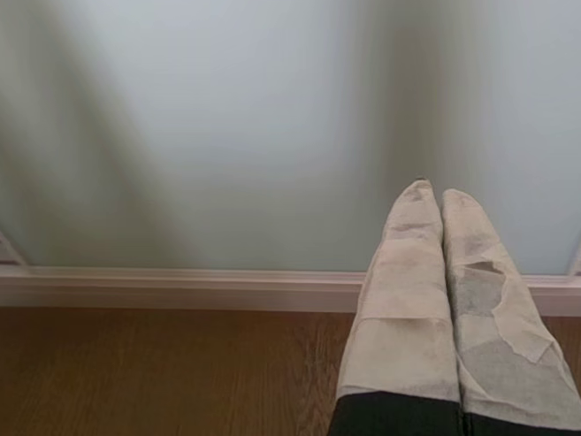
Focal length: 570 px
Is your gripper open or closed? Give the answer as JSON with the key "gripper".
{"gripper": "closed"}
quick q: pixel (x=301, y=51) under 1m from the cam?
Yes.
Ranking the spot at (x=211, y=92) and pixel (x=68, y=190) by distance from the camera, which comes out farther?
Pixel (x=68, y=190).
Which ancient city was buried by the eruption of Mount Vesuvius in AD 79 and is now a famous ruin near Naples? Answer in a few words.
Pompeii
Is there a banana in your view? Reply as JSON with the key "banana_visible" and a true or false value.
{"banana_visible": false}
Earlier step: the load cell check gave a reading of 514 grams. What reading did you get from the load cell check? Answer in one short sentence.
The load cell check read 514 grams.
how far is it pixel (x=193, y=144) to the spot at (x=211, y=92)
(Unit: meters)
About 0.087m.
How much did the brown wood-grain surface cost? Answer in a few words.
Can't tell from the photo.
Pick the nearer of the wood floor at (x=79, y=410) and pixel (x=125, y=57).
Pixel (x=125, y=57).
